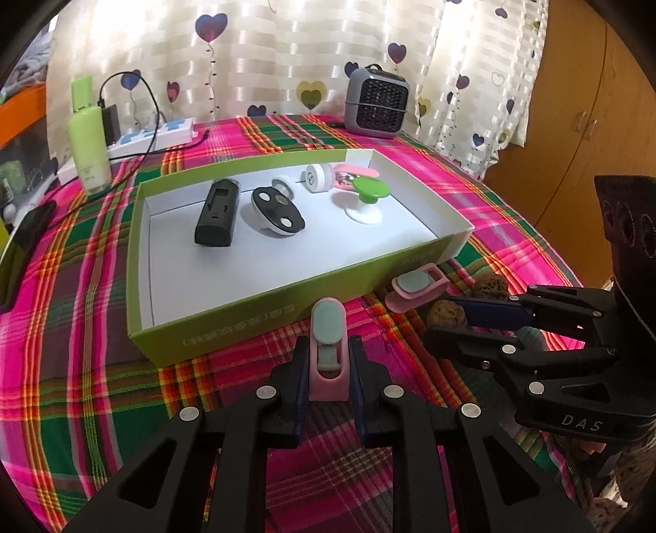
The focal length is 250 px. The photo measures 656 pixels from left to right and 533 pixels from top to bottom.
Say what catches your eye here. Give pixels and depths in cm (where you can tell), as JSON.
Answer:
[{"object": "plaid cloth", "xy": [82, 328]}, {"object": "pink clip", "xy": [328, 349], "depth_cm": 11.0}, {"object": "green box", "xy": [246, 328], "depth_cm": 12.0}]

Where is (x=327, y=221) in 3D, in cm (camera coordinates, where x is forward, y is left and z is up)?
(20.7, 0.0, 4.8)

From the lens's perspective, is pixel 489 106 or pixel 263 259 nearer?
pixel 263 259

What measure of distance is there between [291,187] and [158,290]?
0.430ft

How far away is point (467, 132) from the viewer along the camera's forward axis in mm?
707

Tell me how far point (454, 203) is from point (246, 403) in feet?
1.026

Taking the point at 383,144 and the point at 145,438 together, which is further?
the point at 383,144

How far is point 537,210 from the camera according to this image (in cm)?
72.8

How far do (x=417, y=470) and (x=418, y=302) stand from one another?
0.119 metres

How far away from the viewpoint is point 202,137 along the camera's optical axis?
319 mm

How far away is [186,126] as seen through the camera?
29.1 cm

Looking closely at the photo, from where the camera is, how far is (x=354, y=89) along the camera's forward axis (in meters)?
0.341

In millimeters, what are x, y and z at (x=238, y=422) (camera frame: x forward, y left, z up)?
(62, 26, -42)

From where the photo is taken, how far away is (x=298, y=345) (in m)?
0.109

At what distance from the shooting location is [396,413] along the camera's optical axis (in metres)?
0.070

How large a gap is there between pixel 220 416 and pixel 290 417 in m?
0.023

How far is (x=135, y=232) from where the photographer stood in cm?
12.5

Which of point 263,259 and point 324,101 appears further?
point 324,101
